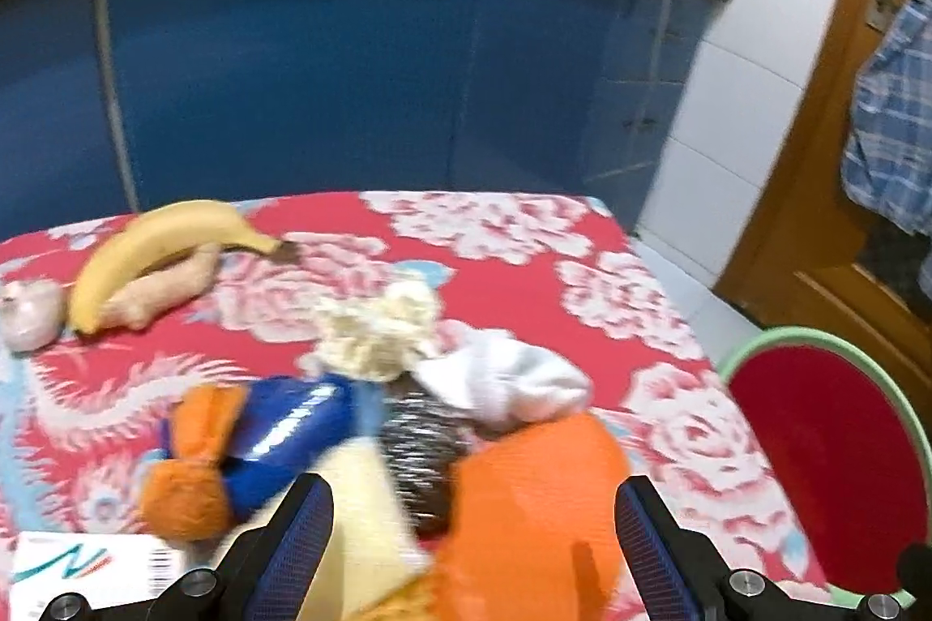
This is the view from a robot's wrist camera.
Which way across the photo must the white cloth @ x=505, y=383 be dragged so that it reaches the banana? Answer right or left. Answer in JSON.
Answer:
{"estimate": "left"}
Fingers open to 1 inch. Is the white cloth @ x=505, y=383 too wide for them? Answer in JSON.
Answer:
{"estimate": true}
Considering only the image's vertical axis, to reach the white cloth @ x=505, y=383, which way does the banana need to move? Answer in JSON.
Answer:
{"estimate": "down"}
